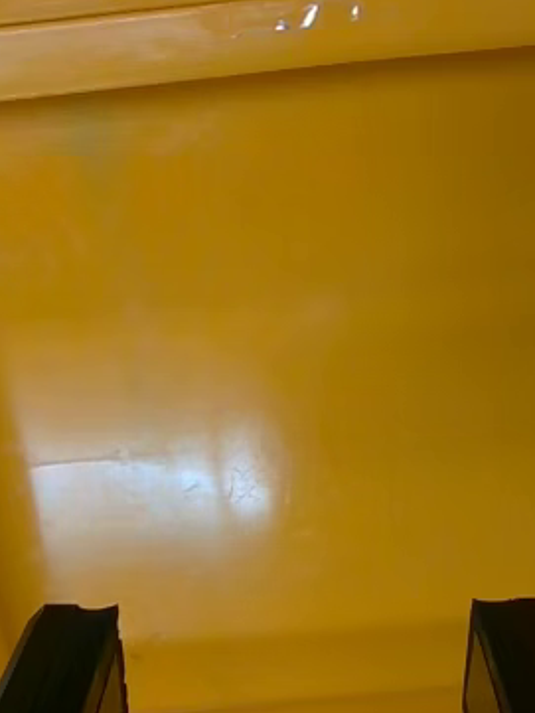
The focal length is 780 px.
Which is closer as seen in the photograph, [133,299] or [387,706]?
[133,299]

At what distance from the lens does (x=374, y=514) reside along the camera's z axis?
297mm

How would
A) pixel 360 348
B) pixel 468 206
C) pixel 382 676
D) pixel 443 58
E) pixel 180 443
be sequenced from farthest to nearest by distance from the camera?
pixel 382 676 → pixel 180 443 → pixel 360 348 → pixel 468 206 → pixel 443 58

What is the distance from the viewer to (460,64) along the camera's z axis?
0.21 m

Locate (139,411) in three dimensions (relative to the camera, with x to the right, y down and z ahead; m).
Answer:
(-0.045, 0.019, 0.278)

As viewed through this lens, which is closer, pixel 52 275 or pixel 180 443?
pixel 52 275

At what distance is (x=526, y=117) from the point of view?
22.2 cm

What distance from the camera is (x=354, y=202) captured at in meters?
0.24

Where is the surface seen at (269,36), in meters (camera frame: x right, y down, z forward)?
(0.000, -0.066, 0.154)

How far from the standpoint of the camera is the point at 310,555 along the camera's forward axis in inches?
12.10

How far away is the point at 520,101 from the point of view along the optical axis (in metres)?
0.22

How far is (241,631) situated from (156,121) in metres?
0.21

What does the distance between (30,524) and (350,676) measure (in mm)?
146

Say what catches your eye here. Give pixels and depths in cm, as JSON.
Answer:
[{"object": "yellow bin", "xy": [342, 301], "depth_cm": 25.4}]

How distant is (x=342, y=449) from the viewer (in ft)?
0.93

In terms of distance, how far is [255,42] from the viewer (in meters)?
0.15
